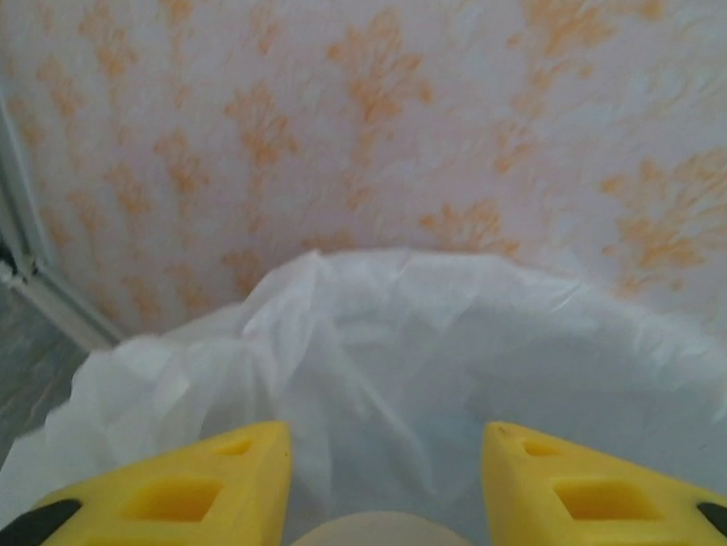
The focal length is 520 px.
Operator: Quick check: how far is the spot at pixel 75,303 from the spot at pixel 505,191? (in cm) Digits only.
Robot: 52
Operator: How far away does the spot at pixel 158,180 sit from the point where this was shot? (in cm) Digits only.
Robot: 39
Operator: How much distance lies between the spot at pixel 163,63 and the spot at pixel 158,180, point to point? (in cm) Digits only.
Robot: 10
